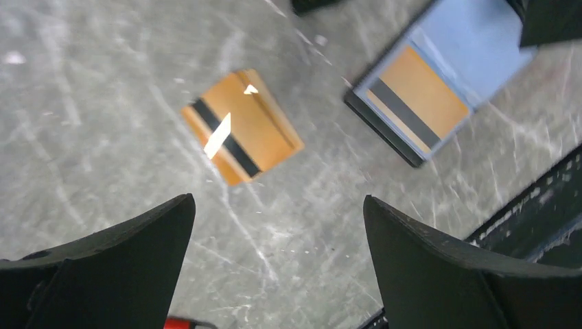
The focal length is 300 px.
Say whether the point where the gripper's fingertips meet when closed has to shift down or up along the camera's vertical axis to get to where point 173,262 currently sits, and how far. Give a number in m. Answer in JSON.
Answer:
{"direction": "down", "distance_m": 0.023}

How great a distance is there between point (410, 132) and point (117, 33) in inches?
10.56

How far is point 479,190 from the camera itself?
0.996 ft

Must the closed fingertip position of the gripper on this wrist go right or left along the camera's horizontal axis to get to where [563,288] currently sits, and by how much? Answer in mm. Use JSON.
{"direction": "right", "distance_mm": 47}

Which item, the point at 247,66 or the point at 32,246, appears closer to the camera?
the point at 247,66

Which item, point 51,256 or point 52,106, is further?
point 52,106

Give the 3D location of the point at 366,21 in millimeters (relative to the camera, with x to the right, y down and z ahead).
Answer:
(66, -124, 252)

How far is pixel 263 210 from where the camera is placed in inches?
11.75

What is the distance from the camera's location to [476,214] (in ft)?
1.02

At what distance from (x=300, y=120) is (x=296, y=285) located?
18.2cm

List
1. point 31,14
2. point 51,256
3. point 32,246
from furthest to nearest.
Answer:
point 32,246 → point 31,14 → point 51,256

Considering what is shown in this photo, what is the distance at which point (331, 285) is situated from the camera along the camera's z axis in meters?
0.33

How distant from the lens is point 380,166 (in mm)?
290

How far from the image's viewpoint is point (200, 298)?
1.070 feet

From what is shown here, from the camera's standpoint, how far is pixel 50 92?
0.842 feet

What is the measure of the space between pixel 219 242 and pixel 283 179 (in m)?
0.10

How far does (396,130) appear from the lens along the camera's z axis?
0.27 metres

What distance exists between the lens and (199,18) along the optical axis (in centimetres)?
24.5

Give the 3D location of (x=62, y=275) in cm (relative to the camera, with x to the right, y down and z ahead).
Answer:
(-4.9, 2.4, 6.4)

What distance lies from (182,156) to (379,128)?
185mm

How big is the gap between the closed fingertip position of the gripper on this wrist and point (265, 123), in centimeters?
12.9

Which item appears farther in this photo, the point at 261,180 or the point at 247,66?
the point at 261,180

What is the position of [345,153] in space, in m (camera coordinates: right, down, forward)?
(0.053, -0.013, 0.285)

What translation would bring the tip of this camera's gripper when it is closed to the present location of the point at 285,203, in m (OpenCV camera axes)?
(0.001, 0.020, 0.148)

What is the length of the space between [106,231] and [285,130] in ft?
0.64

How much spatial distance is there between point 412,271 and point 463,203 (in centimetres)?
26.0

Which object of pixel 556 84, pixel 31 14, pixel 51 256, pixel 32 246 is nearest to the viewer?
pixel 51 256
